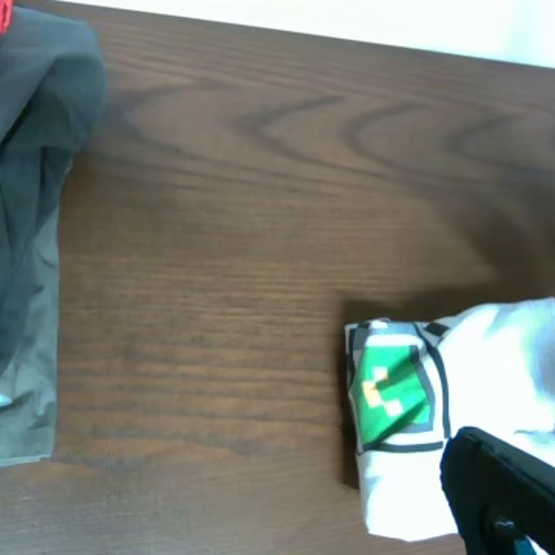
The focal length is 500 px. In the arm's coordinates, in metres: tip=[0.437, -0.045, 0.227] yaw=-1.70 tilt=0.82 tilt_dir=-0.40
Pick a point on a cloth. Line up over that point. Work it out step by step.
Cloth: at (501, 369)
Spot straight below the gripper: (98, 449)
Gap right in the image ~ 0.250 m
Gap up in the image ~ 0.053 m
Image right, in the arm's axes = (cos(yaw), sin(yaw)) = (cos(-1.70), sin(-1.70)) = (-0.129, -0.992)
Image up, in the arm's axes = (-sin(yaw), cos(yaw)) = (0.992, -0.129)
Move = gap right * image right + gap up * image up = 0.250 * (-0.129, -0.992) + 0.053 * (0.992, -0.129) = (0.020, -0.255) m
New position = tip + move = (0.437, -0.045) + (0.020, -0.255) = (0.457, -0.300) m
Length of the move = sqrt(0.020**2 + (-0.255)**2) = 0.256 m
Lined up before the move (within 0.02 m)? 0.256 >= 0.02, so no
